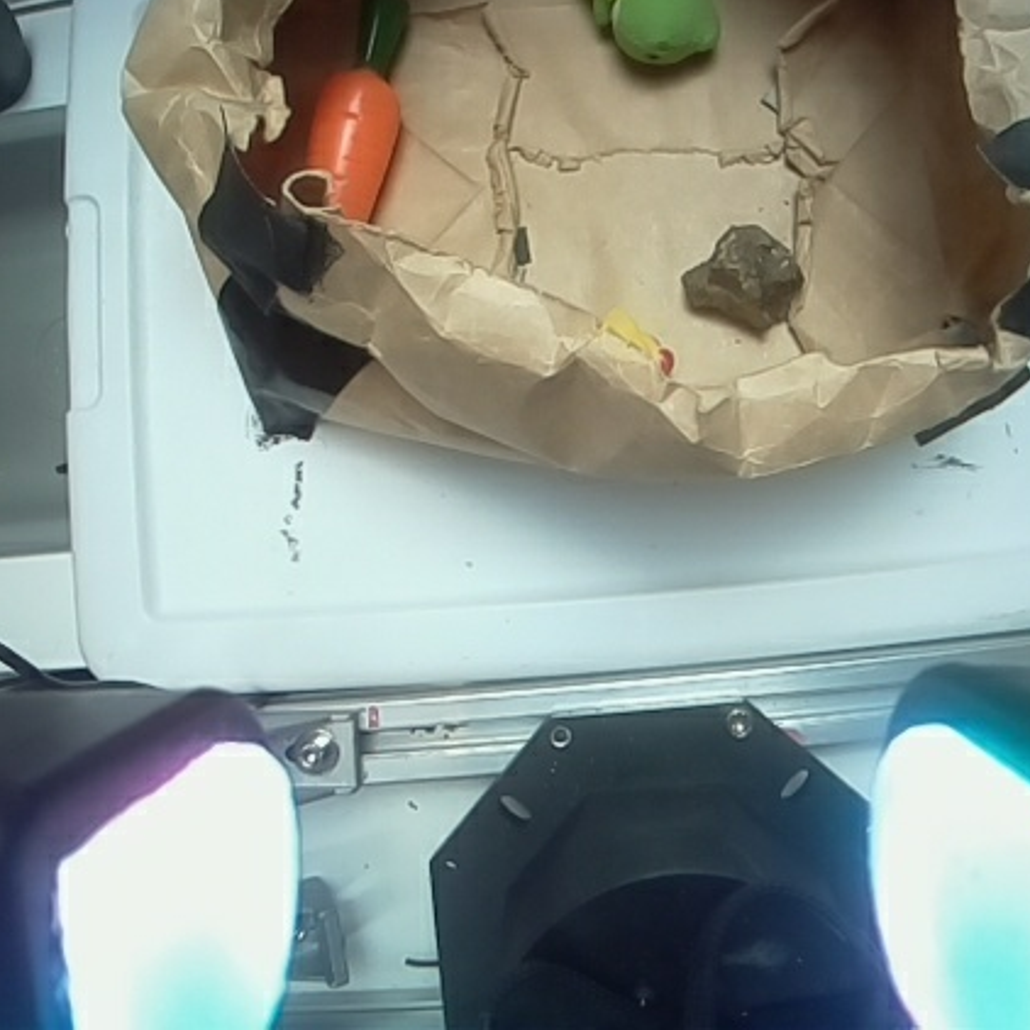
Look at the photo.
Q: Estimate the distance from the camera to the rock. Use meters. Digits only.
A: 0.287
Q: What's the minimum gripper opening that fits around the rock? Use meters. Digits only.
A: 0.035
